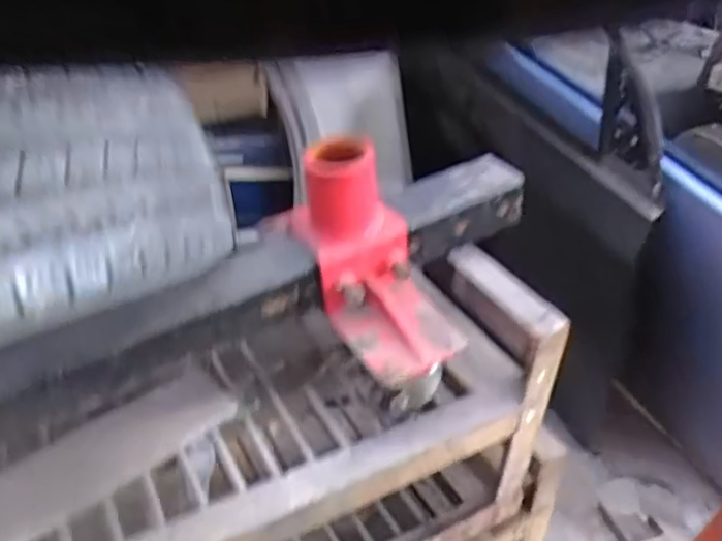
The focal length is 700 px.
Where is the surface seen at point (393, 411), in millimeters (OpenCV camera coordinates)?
(39, 172, 854)

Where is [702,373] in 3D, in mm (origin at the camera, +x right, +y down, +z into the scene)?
(676, 203, 1376)

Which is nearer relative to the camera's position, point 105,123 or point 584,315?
point 105,123

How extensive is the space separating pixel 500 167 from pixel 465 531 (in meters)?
0.516

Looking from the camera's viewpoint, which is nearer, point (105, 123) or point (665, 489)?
point (105, 123)

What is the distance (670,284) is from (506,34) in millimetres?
785

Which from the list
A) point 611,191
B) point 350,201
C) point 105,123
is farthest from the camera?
point 611,191

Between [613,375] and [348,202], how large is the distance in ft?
2.718

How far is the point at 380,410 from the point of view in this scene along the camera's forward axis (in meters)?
0.860

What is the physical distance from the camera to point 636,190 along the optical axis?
1.141 metres

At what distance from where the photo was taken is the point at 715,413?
1.390m

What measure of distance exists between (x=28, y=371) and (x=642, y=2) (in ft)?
2.506

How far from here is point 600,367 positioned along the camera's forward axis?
138.4 cm

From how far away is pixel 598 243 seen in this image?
1239mm

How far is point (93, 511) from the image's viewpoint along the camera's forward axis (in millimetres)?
760

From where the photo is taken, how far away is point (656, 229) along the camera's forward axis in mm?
1238

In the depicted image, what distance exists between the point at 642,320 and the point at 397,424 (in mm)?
690

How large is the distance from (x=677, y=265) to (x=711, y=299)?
0.108 meters

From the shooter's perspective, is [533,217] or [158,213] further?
[533,217]

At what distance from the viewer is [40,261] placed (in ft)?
1.827

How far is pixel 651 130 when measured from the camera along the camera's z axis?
3.657ft

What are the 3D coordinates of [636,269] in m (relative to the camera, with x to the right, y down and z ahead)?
(0.508, -0.001, 1.282)

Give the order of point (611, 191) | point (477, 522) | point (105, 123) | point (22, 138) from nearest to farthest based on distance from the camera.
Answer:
point (22, 138) → point (105, 123) → point (477, 522) → point (611, 191)
